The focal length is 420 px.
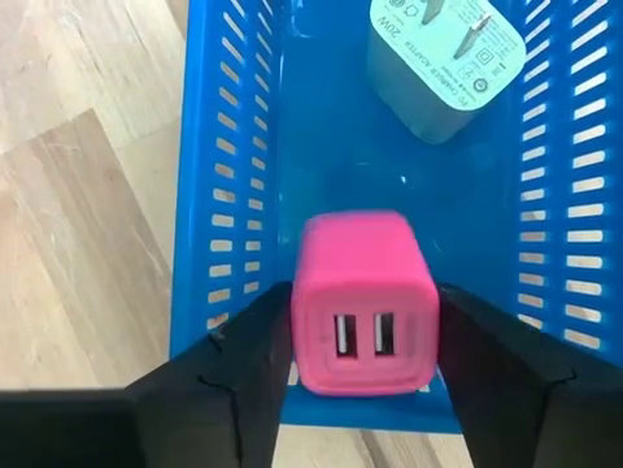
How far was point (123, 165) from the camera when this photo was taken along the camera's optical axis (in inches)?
6.72

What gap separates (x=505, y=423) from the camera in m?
0.070

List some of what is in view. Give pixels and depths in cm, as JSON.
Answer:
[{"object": "blue basket", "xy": [209, 195], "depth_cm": 11.2}, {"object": "pink charger", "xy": [364, 324], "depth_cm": 9.0}, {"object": "pale green charger", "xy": [444, 65], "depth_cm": 11.5}]

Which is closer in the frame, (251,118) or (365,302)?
(365,302)

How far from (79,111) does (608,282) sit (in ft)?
0.635

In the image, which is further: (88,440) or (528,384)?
(528,384)

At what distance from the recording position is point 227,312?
12.2cm

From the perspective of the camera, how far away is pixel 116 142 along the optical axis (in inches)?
6.74

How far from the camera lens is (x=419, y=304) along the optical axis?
0.290 ft

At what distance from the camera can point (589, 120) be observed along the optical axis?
117 mm

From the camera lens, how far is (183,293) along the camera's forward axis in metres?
0.104

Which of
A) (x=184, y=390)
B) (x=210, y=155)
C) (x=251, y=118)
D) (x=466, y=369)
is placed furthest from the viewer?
(x=251, y=118)

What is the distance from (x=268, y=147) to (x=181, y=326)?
75mm

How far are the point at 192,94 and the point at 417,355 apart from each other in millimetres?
82

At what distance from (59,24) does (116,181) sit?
69 millimetres

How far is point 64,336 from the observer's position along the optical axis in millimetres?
171

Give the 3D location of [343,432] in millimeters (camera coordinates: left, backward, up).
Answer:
(-12, -159, -75)

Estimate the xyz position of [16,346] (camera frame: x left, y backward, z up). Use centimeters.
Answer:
(11.8, -17.3, -4.5)
